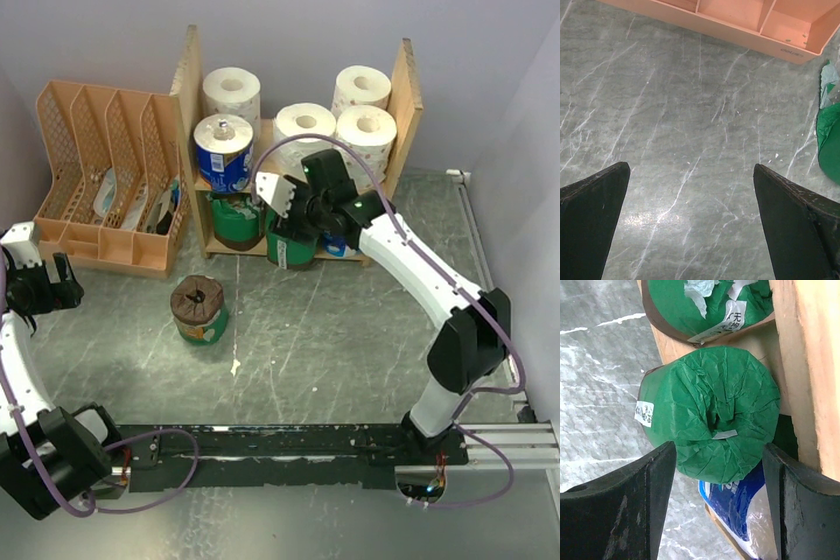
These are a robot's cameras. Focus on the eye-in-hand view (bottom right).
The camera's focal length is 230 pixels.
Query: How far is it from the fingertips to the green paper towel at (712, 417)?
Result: Approx. 0.030 metres
